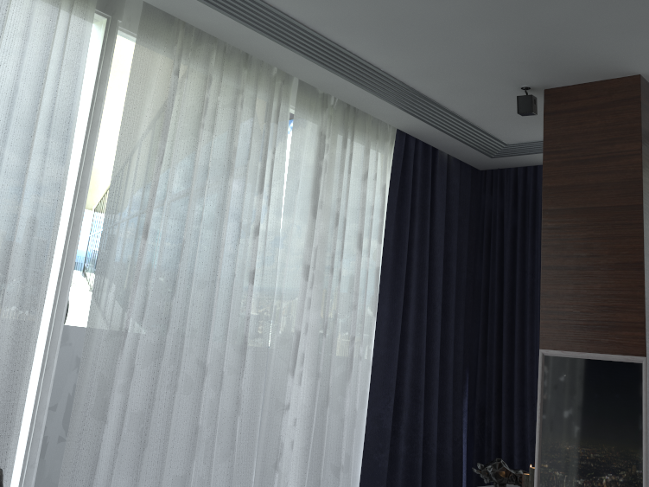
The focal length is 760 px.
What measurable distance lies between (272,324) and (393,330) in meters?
1.07

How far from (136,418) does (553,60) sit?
8.36ft

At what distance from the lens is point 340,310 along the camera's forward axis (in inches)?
181

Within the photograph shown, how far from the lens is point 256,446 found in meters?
4.01

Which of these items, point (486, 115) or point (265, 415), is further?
point (486, 115)

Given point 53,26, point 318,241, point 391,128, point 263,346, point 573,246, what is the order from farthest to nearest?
1. point 391,128
2. point 318,241
3. point 263,346
4. point 573,246
5. point 53,26

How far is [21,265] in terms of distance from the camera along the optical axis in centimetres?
307

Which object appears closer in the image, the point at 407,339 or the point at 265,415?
the point at 265,415

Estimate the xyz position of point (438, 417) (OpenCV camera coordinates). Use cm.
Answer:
(76, 115, 534)

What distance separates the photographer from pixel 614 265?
3.67 m

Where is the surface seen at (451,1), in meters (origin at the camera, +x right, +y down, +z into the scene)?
(0.54, -1.02, 3.13)

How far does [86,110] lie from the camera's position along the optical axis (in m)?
3.41

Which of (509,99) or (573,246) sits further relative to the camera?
(509,99)

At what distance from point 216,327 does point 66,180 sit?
42.6 inches

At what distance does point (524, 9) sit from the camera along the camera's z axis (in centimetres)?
314

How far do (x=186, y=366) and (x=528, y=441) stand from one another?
2625 millimetres

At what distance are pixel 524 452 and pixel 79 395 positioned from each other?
10.6 ft

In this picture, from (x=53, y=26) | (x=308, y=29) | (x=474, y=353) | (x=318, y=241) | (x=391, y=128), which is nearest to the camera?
(x=53, y=26)

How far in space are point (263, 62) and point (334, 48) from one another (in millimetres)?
505

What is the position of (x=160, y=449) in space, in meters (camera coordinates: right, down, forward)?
(-0.73, 0.91, 3.54)

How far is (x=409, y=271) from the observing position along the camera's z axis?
508cm

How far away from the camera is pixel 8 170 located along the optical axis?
3041mm

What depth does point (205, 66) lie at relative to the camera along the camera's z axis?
3.72 meters
